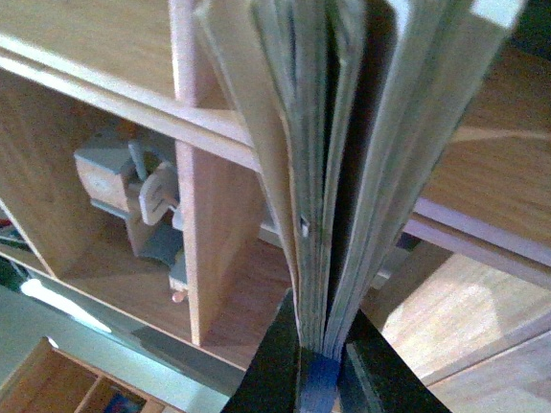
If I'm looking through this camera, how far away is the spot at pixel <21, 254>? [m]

0.733 meters.

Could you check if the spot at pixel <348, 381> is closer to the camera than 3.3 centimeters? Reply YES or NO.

NO.

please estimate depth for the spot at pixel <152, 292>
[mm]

738 millimeters.

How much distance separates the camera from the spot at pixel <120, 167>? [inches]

19.0 inches.

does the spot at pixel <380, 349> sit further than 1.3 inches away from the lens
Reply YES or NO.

YES.

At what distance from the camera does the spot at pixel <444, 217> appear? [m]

0.255 meters.

